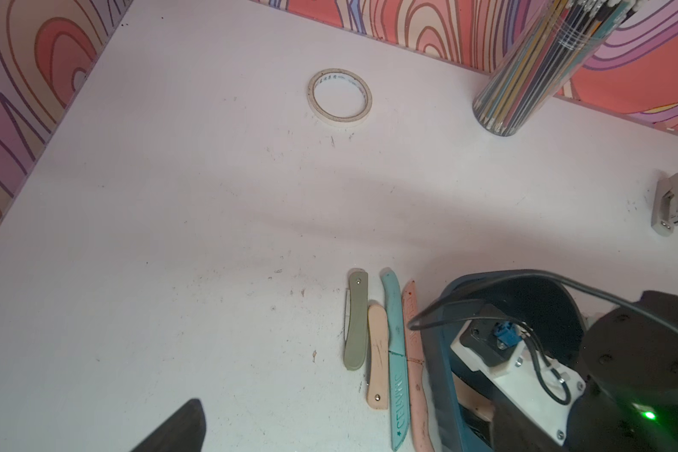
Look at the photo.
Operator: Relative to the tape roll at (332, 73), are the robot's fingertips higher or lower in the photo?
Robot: In the photo, the robot's fingertips appear lower than the tape roll at (332, 73).
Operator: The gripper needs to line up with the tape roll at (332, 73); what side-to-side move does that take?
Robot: Maybe 1.4 centimetres left.
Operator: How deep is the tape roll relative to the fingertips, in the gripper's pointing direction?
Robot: Estimated 41.4 centimetres.
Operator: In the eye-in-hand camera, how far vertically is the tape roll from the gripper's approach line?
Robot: 11.6 centimetres up relative to the gripper axis.
